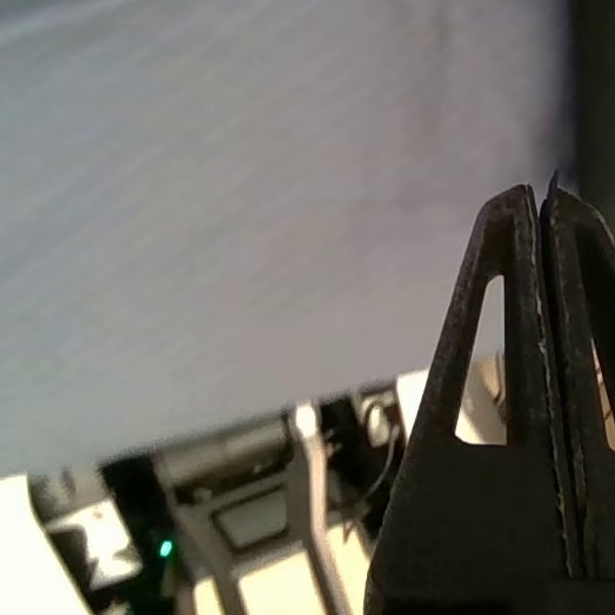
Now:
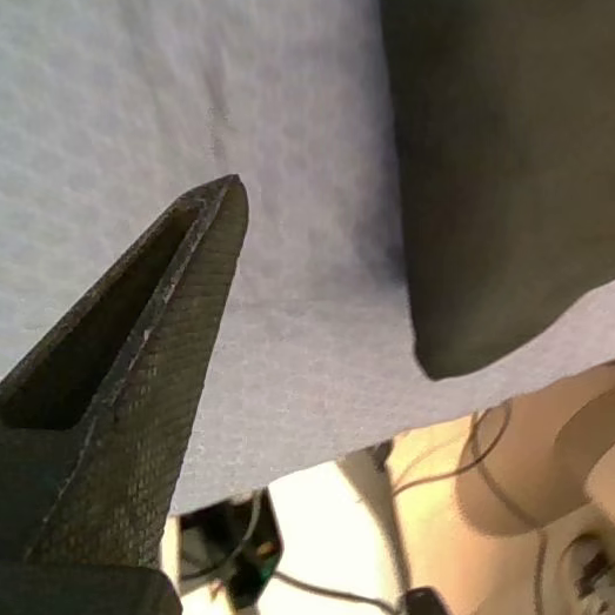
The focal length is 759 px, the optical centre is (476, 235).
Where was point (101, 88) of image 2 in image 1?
[367, 18]
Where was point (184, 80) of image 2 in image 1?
[422, 14]
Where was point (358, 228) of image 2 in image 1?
[536, 140]
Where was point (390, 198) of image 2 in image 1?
[562, 116]
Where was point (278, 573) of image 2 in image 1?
hidden
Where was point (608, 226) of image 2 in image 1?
out of view
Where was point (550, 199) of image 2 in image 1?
out of view
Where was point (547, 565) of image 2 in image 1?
out of view
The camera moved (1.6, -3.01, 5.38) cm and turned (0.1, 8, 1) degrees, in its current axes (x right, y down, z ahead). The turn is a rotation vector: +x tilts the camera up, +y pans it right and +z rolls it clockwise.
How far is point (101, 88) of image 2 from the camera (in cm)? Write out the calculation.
Match in image 1: (367, 18)
Lens distortion: small
Without the rotation = (367, 18) rotated by (-0.1, -8, -1) degrees = (252, 16)
Parallax in x = 252 − 101 = 151 px
Pixels from centre = 252 − 476 = -224 px
Depth = (focal length × move right − pixels from centre × move ahead) / parallax = (759 × 1.6 − (-224) × 5.38) / 151 = (1214.4 − (-1205.12)) / 151 = 2419.52 / 151 = 16.0 cm
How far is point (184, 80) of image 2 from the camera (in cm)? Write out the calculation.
Match in image 1: (422, 14)
Lens distortion: small
Without the rotation = (422, 14) rotated by (-0.1, -8, -1) degrees = (310, 13)
Parallax in x = 310 − 184 = 126 px
Pixels from centre = 310 − 476 = -166 px
Depth = (focal length × move right − pixels from centre × move ahead) / parallax = (759 × 1.6 − (-166) × 5.38) / 126 = (1214.4 − (-893.08)) / 126 = 2107.48 / 126 = 16.7 cm
